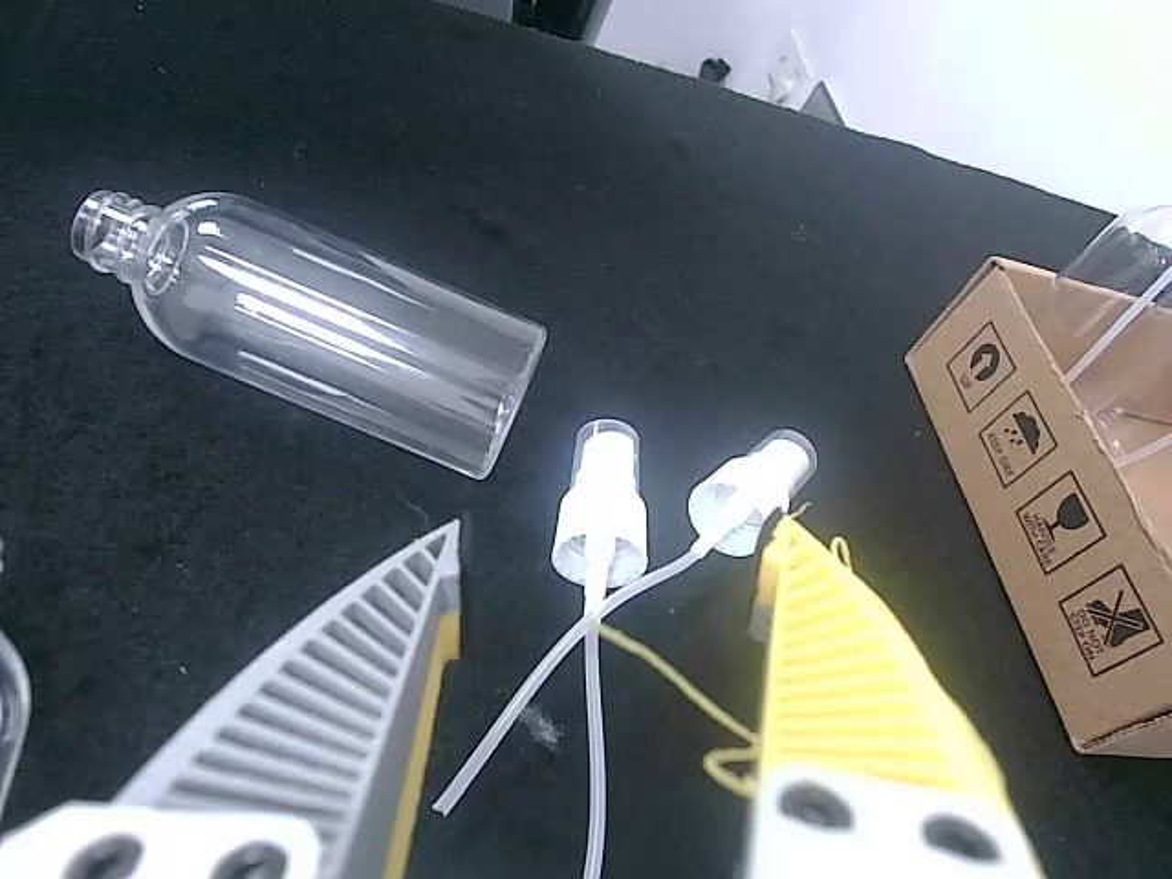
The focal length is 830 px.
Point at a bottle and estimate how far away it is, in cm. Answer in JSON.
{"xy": [253, 293], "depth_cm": 20.5}
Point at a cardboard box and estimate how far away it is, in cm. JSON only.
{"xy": [1075, 531], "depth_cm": 24.1}
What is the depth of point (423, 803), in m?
0.173
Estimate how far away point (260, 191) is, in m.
0.274
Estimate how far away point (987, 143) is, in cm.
104.0
